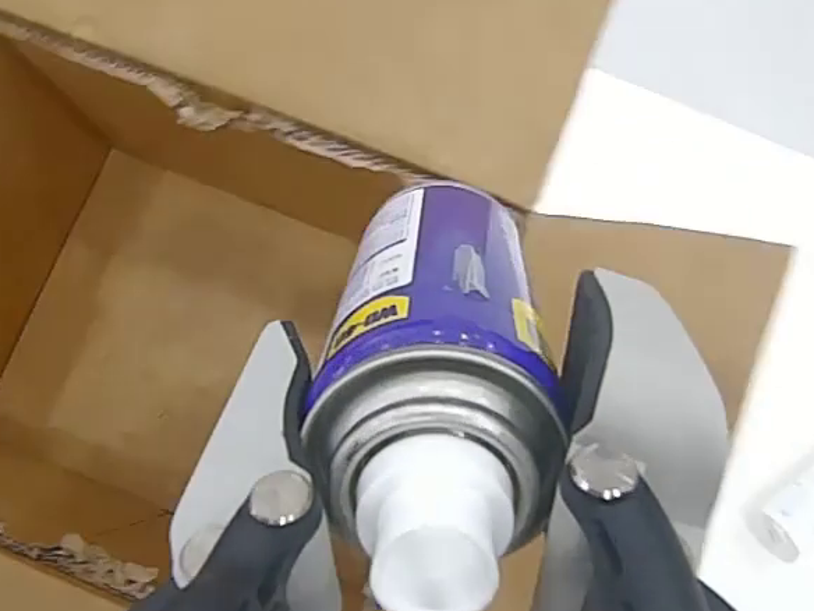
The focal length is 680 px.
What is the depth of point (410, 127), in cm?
33.1
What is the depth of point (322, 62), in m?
0.332
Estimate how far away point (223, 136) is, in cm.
37.5
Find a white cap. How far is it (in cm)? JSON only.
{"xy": [434, 498], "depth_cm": 8.4}
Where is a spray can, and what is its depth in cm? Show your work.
Location: (434, 433)
Opposite edges: (304, 439), (554, 372)
Apparent size = sqrt((554 - 304)^2 + (439 - 372)^2) = 259 px
True size: about 3.8 cm
Depth = focal length * true size / apparent size = 680 * 3.8 / 259 = 10.0 cm
